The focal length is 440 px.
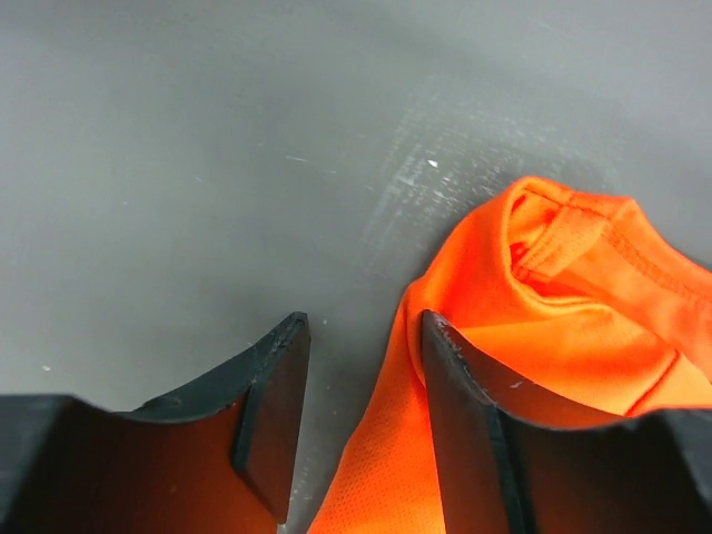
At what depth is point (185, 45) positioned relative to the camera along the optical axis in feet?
0.471

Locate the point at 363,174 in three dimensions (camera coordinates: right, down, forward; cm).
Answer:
(0.1, -3.2, 14.7)

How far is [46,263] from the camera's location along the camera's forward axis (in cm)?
14.2

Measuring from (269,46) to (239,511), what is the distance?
137mm

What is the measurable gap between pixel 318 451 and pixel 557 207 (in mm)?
113

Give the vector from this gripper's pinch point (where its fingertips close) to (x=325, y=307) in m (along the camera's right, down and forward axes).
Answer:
(-0.013, -0.006, -0.002)

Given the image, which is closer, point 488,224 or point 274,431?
point 274,431

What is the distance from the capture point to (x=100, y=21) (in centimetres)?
14.2

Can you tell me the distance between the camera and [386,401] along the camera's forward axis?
142 mm

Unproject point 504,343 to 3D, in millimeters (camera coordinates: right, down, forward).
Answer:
(46, 25, 141)

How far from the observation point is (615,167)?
15.2 cm

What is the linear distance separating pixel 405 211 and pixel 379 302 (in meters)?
0.032

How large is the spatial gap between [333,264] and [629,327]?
100 mm

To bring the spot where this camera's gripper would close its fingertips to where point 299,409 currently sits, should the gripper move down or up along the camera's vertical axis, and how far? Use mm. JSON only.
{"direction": "down", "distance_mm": 23}

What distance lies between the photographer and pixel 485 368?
0.309 feet

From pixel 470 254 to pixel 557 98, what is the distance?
0.065m

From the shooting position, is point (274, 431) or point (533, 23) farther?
point (533, 23)

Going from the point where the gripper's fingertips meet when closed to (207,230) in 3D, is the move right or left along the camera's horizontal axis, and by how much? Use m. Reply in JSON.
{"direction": "left", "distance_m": 0.053}

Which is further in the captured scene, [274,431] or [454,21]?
[454,21]

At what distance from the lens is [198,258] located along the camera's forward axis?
0.145 metres

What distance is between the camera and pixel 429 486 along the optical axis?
0.137m

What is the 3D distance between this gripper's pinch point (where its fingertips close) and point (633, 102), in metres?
0.123

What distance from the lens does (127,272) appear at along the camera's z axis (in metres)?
0.144

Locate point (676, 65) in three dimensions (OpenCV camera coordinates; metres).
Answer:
(0.112, -0.072, 0.153)

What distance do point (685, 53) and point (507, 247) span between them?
0.331 ft
